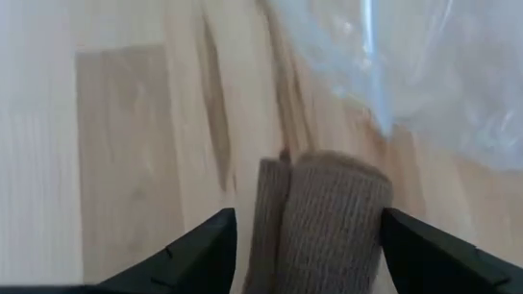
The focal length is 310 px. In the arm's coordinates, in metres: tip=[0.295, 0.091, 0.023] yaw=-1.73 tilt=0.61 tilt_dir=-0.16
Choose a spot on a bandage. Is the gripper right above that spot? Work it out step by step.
Bandage: pixel (320, 239)
Spot straight below the gripper: (314, 225)
Gap right in the image ≈ 0.002 m
Gap up in the image ≈ -0.005 m
Image right, in the arm's axes = (cos(yaw), sin(yaw)) = (cos(-1.73), sin(-1.73)) = (-0.159, -0.987)
Image up, in the arm's axes = (-sin(yaw), cos(yaw)) = (0.987, -0.159)
Move = gap right × image right + gap up × image up = 0.002 × (-0.159, -0.987) + (-0.005) × (0.987, -0.159) = (-0.005, -0.001) m
New position = tip + move = (0.295, 0.091) + (-0.005, -0.001) = (0.290, 0.090) m
Distance to move = √((-0.005)² + (-0.001)²) = 0.005 m
Lined up (within 0.02 m)? 0.005 < 0.02, so yes
